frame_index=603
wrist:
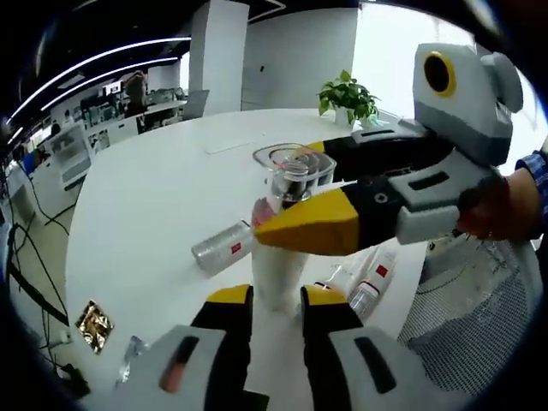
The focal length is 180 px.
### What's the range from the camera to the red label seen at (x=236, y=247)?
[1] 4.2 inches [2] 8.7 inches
[2]

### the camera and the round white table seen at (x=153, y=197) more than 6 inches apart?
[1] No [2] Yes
[2]

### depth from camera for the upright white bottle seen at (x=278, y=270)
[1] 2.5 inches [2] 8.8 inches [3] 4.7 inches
[3]

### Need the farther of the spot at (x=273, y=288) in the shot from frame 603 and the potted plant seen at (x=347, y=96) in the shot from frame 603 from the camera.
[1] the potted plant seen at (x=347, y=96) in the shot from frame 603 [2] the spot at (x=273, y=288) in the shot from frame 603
[1]

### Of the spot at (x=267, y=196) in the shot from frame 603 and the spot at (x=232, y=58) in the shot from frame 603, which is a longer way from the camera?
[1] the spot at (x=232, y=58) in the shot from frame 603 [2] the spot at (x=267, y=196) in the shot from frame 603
[1]

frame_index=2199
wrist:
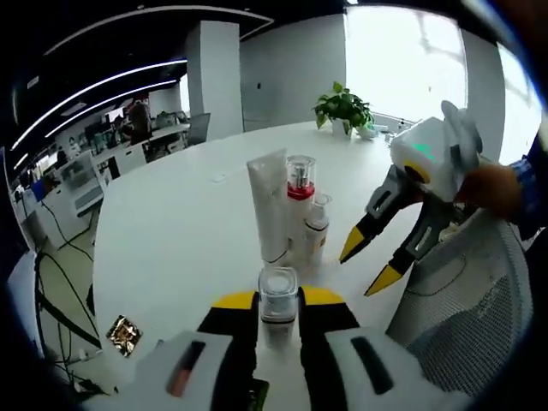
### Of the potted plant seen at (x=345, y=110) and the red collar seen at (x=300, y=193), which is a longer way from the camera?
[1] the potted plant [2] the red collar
[1]

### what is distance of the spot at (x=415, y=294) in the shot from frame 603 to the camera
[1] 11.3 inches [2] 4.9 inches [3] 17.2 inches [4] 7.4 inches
[4]

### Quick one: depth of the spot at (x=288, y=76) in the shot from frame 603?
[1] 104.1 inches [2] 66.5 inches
[1]

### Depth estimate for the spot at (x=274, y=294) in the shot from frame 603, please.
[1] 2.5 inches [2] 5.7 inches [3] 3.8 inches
[2]

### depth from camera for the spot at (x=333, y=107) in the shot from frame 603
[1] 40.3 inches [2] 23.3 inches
[1]

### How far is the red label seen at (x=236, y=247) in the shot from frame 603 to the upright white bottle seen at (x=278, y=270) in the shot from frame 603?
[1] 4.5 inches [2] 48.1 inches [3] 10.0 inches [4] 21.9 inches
[1]

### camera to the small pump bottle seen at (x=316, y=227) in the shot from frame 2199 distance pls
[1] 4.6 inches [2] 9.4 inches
[2]

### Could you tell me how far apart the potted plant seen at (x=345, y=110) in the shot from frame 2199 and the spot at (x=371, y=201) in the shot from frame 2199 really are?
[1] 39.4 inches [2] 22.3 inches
[1]

